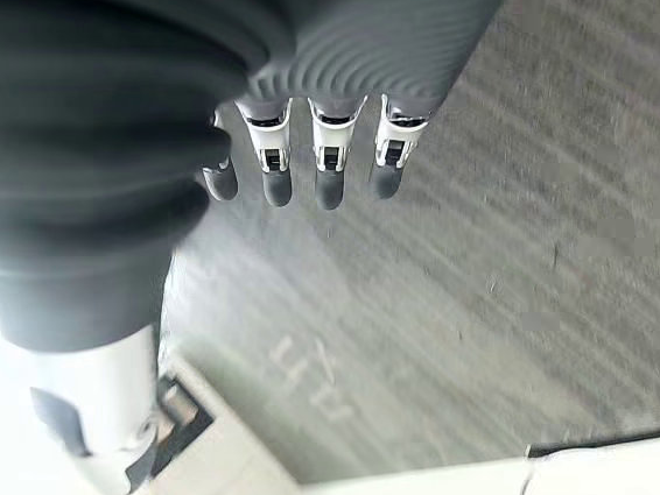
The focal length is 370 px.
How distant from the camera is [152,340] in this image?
0.061m

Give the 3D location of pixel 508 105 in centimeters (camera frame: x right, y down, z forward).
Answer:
(28.7, -23.0, 62.9)

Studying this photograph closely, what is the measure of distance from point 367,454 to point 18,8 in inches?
72.19

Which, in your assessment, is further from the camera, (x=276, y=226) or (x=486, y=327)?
(x=276, y=226)

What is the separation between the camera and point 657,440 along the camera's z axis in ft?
2.392

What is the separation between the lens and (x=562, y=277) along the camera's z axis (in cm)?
70.3

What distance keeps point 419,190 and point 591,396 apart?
0.541 m

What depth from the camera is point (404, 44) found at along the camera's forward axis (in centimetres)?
8.5

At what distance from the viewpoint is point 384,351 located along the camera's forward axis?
45.50 inches

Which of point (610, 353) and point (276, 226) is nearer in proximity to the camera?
point (610, 353)

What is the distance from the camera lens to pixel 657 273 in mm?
613

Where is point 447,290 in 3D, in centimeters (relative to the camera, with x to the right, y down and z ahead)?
(27.0, 10.2, 87.9)

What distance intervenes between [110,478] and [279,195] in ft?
0.485

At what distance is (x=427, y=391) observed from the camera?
43.80 inches

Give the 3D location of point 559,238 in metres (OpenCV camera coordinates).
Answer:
(0.396, -0.015, 0.677)

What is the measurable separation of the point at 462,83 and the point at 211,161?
68.9cm

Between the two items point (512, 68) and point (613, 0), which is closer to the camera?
point (613, 0)

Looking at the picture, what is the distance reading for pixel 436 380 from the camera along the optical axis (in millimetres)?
1063

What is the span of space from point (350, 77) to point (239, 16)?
0.043 metres

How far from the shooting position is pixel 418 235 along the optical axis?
33.73 inches

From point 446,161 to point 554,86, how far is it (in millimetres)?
201

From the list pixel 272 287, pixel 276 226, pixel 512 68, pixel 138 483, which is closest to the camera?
pixel 138 483

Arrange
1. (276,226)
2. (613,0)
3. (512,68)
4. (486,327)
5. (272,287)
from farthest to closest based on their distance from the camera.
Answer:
(272,287) > (276,226) > (486,327) > (512,68) > (613,0)
